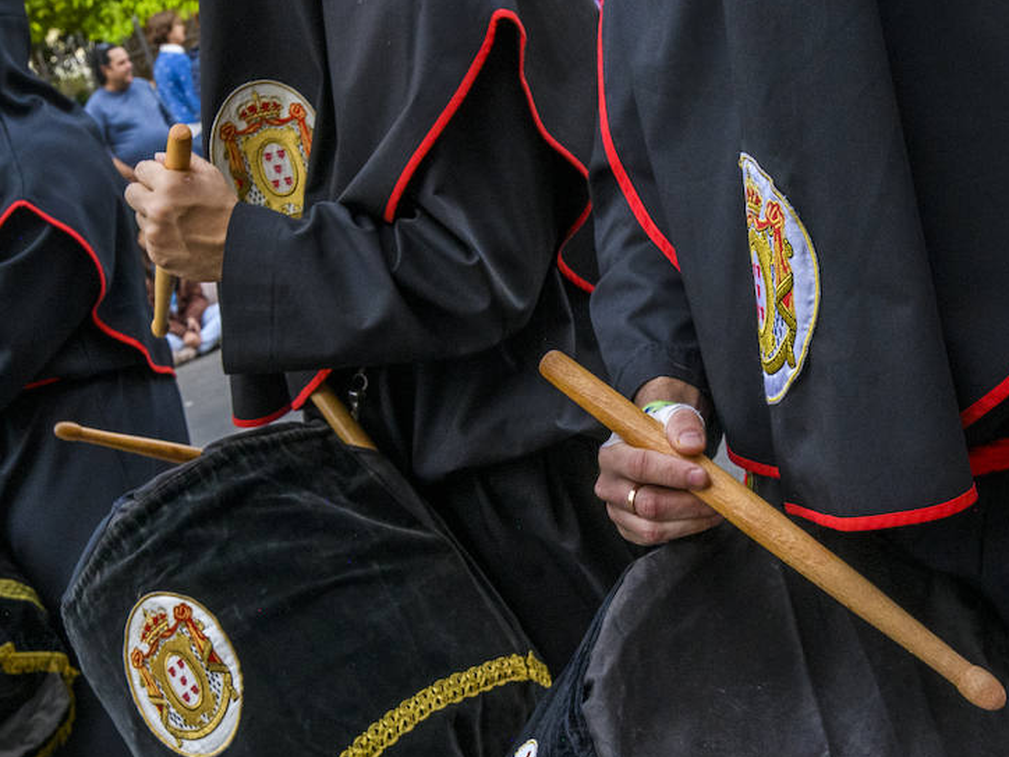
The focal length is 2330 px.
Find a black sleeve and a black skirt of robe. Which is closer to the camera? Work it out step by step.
Black sleeve: at (403, 258), depth ≈ 196.6 cm
Black skirt of robe: at (45, 537), depth ≈ 289.9 cm
Depths: 196.6 < 289.9
Closer: black sleeve
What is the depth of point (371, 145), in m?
2.002
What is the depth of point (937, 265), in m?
1.494
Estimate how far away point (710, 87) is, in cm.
156.2
